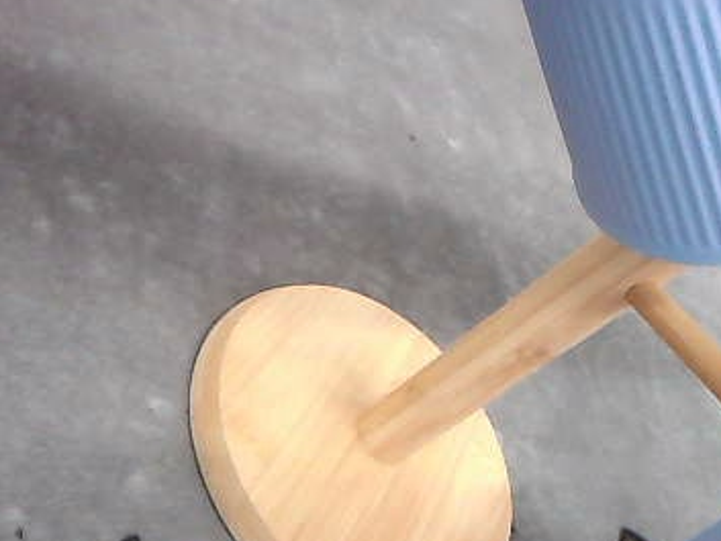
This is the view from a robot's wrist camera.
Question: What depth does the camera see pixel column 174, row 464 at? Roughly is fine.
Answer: 32 cm

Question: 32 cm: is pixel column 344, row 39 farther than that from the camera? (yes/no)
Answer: Yes

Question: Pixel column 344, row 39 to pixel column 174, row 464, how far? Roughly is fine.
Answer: 33 cm

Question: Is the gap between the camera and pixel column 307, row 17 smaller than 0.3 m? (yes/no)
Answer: No

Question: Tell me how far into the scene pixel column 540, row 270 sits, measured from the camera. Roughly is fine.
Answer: 56 cm

